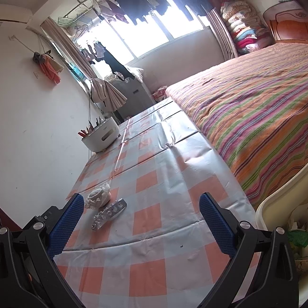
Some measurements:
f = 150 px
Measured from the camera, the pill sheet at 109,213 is 28.2 cm away.
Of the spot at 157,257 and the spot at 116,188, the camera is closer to the spot at 157,257.
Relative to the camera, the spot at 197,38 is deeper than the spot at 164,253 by 180.6 cm.
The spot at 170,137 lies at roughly 45.4 cm from the camera.
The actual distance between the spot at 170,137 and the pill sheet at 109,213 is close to 28.6 cm.
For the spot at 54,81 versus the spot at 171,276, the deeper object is the spot at 54,81.
